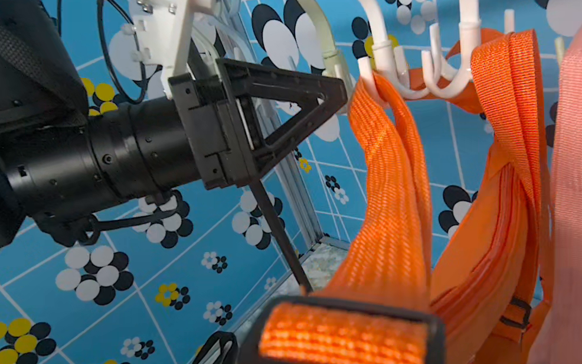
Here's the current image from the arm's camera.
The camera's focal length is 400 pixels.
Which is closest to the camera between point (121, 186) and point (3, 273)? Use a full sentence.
For point (121, 186) versus point (3, 273), closer to the camera is point (121, 186).
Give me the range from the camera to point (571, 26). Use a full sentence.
The camera sees point (571, 26) at a depth of 17.0 inches.
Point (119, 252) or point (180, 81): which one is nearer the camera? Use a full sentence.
The nearer to the camera, of point (119, 252) and point (180, 81), is point (180, 81).
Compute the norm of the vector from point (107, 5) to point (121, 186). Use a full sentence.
From point (107, 5) to point (121, 186) it is 21.9 inches.
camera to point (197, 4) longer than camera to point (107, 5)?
no
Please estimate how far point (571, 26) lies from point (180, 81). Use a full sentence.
The 3D distance between point (571, 26) and point (180, 81) comes to 17.4 inches.
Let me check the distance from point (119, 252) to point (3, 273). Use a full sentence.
The 3D distance between point (119, 252) and point (3, 273) comes to 6.4 inches.
